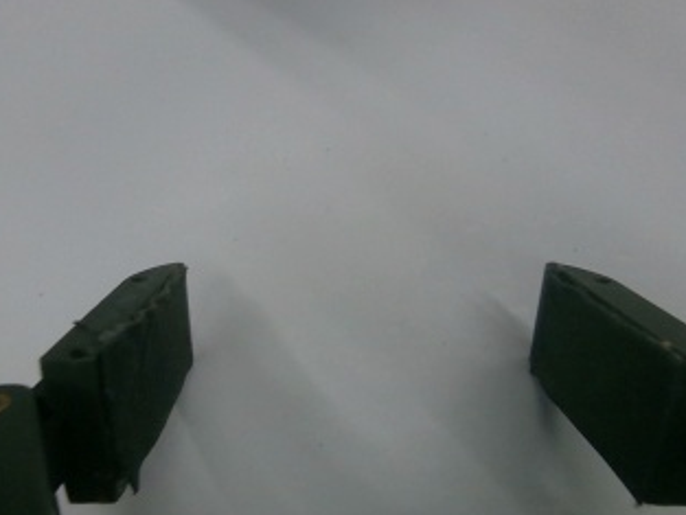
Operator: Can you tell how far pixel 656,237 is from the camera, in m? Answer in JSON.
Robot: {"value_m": 0.127}
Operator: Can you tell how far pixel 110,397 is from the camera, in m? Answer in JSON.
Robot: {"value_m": 0.062}
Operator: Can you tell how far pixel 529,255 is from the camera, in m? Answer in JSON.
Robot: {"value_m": 0.123}
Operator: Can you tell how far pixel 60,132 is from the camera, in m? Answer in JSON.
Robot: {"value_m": 0.136}
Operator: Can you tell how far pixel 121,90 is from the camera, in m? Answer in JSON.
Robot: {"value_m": 0.145}
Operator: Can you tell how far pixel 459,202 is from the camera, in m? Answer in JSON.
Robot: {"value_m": 0.130}
